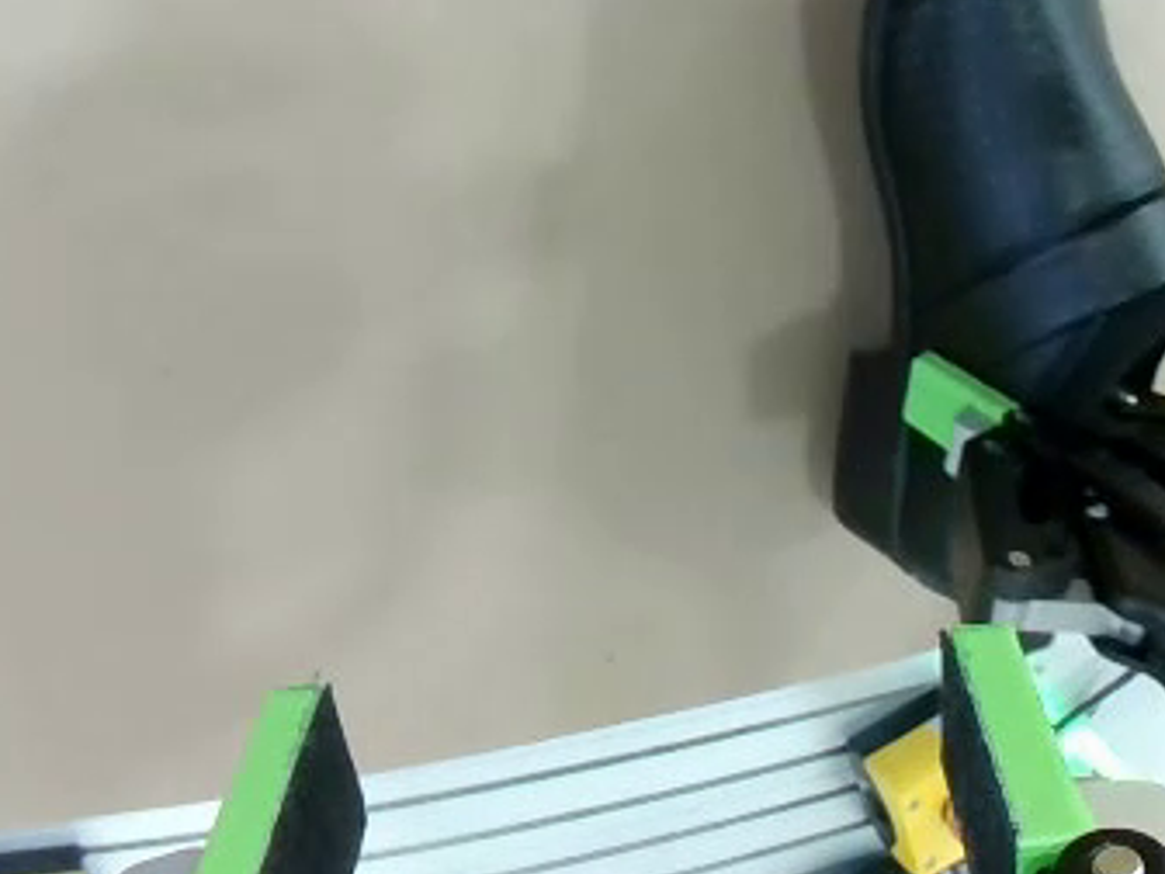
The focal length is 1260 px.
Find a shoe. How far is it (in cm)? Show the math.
Pixel: (1048, 261)
Edge pixels: (868, 140), (1159, 158)
Apparent size = √((1159 − 868)² + (158 − 140)²) = 292 px
True size ≈ 8.5 cm
Distance from the camera = focal length × true size / apparent size = 1260 × 8.5 / 292 = 36.7 cm
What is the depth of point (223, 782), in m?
0.389
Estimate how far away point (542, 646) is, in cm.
41.8
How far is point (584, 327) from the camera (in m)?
0.390
